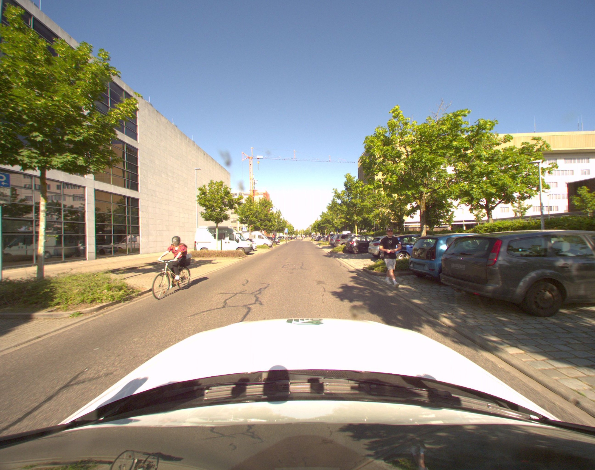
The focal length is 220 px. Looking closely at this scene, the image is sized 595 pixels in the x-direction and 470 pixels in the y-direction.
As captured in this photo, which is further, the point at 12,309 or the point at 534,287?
the point at 12,309

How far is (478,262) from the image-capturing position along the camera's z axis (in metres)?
4.31

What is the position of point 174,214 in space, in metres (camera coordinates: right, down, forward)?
(-15.58, -2.25, 27.21)

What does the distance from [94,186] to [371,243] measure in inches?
813

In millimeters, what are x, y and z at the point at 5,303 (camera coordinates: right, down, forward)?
(-7005, 1618, 5264)

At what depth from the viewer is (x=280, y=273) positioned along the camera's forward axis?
9143mm

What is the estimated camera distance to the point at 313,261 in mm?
13185

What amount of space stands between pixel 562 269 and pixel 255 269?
31.2 feet

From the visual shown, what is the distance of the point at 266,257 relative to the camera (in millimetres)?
16588

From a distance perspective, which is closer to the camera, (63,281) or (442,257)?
(442,257)

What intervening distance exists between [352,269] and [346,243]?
1091 cm

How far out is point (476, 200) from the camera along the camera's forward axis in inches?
628

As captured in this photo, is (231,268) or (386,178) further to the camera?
(231,268)

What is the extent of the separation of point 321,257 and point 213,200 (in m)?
10.2

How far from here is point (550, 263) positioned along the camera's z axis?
3.91 metres

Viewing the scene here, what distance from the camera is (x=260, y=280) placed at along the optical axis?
7976 mm

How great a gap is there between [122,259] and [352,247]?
1763 cm

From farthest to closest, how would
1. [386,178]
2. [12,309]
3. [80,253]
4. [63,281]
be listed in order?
[80,253]
[386,178]
[63,281]
[12,309]

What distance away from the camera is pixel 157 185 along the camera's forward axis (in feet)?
79.5

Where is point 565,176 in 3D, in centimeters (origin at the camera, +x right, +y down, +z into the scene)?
(8163, -1747, 6896)

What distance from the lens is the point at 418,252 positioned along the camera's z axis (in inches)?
284

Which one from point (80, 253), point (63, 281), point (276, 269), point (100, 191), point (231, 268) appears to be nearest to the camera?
point (63, 281)

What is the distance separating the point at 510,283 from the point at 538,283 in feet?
1.68
